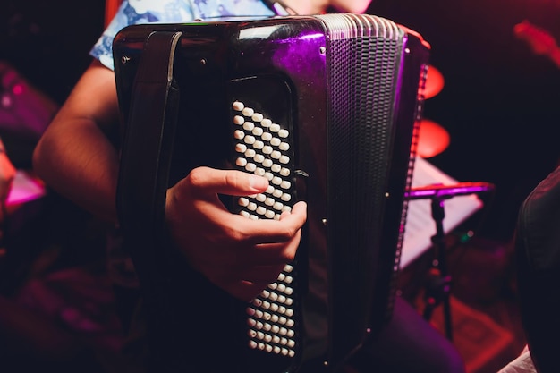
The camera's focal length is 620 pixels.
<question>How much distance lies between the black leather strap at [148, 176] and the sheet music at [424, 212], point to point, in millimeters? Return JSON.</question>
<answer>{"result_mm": 958}</answer>
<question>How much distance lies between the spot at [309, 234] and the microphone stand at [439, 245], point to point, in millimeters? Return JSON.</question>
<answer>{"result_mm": 443}</answer>
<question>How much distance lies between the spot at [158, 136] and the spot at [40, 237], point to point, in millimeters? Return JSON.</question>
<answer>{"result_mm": 1331}</answer>
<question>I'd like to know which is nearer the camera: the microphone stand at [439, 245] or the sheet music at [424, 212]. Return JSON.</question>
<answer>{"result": "microphone stand"}</answer>
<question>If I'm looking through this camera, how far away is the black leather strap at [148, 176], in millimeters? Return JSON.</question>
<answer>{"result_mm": 665}</answer>
